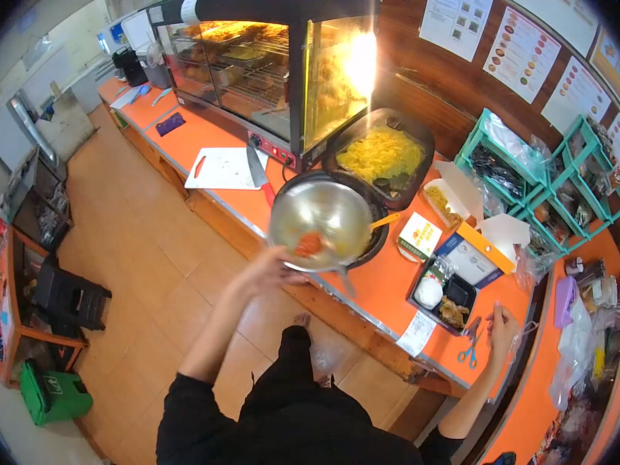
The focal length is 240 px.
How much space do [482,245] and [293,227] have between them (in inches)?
19.76

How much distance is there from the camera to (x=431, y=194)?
0.781 meters

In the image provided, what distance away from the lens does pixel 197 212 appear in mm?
1484

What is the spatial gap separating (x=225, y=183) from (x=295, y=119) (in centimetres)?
34.7

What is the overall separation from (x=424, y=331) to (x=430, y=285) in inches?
5.52

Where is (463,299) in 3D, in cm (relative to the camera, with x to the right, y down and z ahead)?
(51.1, 21.5, 64.8)

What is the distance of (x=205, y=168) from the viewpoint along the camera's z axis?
2.703 feet

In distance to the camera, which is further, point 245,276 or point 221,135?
point 221,135

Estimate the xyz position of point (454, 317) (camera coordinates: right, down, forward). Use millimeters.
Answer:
(430, 247, 579)

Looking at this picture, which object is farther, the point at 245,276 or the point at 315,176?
the point at 315,176

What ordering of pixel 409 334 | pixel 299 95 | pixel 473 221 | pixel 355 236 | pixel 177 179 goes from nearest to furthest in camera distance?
pixel 355 236
pixel 299 95
pixel 409 334
pixel 473 221
pixel 177 179

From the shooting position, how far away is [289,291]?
4.233 ft

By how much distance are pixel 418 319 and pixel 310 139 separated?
0.631m

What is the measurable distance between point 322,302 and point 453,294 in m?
0.737

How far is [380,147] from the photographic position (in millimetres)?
821

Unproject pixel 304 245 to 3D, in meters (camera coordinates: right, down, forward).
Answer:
(-0.011, 0.027, 0.511)

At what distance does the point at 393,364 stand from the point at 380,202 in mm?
940

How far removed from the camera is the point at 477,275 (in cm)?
59.3

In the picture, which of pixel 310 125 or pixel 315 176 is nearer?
pixel 310 125

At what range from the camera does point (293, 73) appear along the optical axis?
47.3cm

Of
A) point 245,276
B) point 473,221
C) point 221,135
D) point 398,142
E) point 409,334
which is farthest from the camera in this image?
point 221,135

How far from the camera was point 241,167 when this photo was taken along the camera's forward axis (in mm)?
829

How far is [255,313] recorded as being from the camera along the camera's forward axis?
4.310 ft
